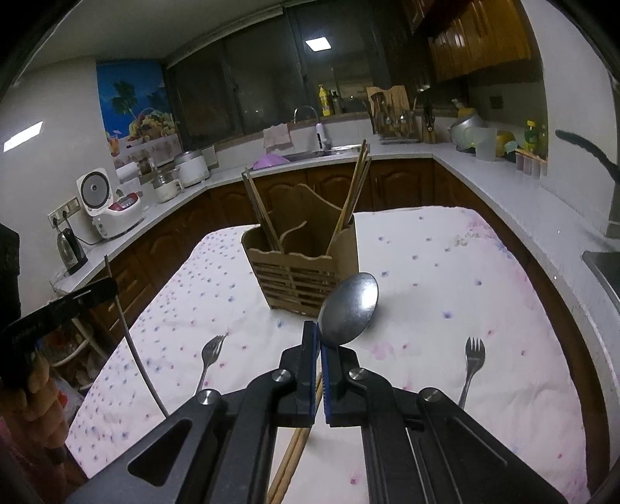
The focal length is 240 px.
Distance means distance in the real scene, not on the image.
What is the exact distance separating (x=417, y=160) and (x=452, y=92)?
0.94 metres

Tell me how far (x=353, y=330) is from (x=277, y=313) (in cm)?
29.4

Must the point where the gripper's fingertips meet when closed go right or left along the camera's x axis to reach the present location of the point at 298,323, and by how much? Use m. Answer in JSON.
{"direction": "left", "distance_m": 0.025}

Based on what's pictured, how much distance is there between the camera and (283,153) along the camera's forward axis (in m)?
1.73

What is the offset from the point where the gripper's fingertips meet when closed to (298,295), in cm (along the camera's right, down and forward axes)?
(-2.5, 0.5, 21.1)

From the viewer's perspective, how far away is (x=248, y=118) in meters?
1.75

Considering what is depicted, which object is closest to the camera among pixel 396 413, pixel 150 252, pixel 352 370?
pixel 396 413

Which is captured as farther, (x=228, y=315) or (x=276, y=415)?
(x=228, y=315)

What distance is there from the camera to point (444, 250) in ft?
1.38

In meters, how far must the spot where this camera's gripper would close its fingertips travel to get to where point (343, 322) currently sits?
0.03

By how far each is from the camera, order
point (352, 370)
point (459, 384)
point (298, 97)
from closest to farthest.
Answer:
1. point (352, 370)
2. point (459, 384)
3. point (298, 97)

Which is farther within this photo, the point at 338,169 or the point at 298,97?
the point at 298,97

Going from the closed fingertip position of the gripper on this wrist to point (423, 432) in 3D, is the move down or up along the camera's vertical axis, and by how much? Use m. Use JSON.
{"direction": "down", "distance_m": 0.017}

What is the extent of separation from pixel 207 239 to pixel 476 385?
29.60 inches

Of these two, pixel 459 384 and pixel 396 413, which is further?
pixel 459 384

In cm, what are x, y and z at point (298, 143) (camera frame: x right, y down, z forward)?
(-12.4, -94.4, 166.4)

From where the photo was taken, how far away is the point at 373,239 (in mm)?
505

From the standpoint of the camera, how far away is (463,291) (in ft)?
1.07

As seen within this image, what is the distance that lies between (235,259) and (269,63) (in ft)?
6.26

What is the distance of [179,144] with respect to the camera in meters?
1.89

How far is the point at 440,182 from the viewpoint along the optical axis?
1.00m

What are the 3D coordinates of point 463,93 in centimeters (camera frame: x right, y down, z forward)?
(114.8, -133.5, 120.4)

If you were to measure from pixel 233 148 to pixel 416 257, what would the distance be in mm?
1908

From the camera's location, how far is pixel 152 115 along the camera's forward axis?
1.48 meters

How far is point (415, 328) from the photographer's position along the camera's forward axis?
298mm

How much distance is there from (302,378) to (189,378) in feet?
1.00

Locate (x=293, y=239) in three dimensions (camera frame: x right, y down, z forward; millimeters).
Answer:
(-28, -35, 310)
